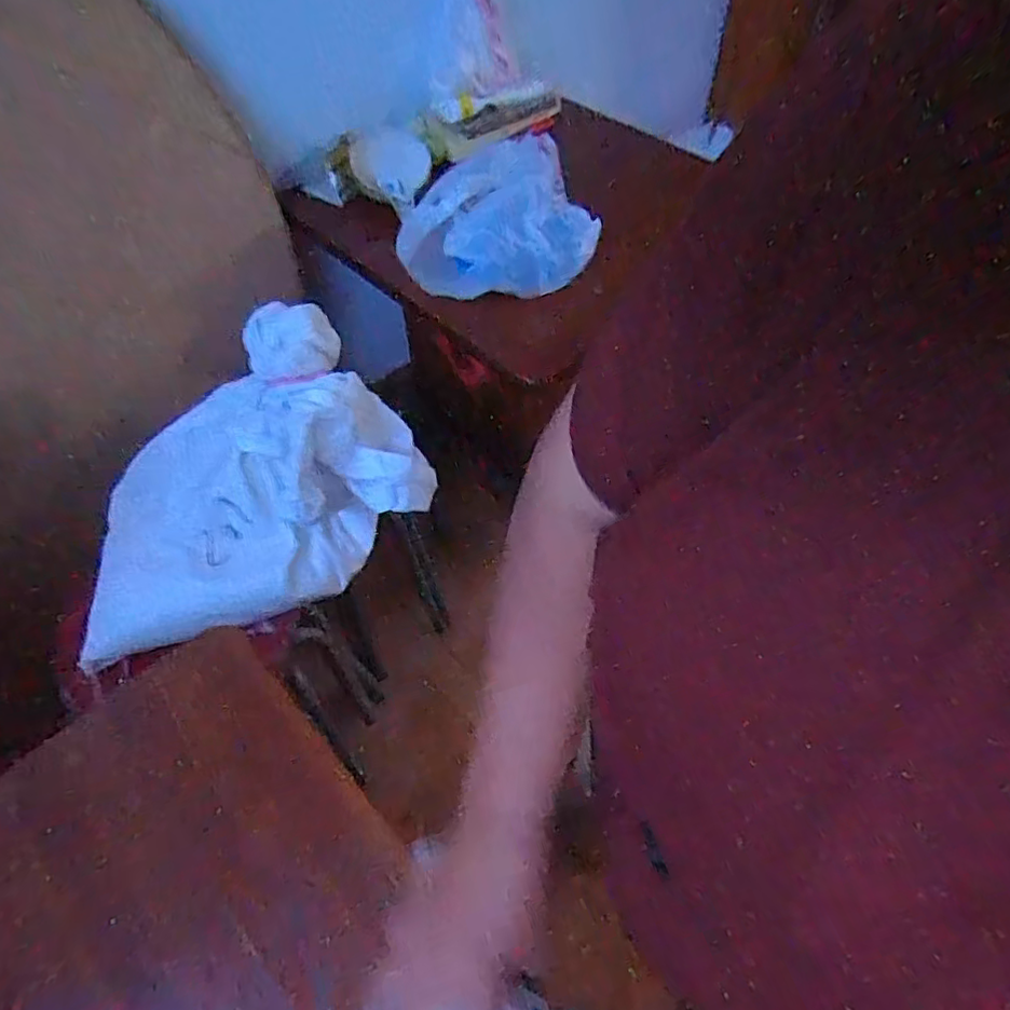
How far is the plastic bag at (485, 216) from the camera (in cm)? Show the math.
Opposite edges: (397, 232), (602, 231)
Physical size: about 29.3 cm
Size in the image = sqrt((602 - 397)^2 + (232 - 231)^2) = 205 px
Focal length: about 650 px
Depth = focal length * physical size / size in the image = 650 * 29.3 / 205 = 92.9 cm
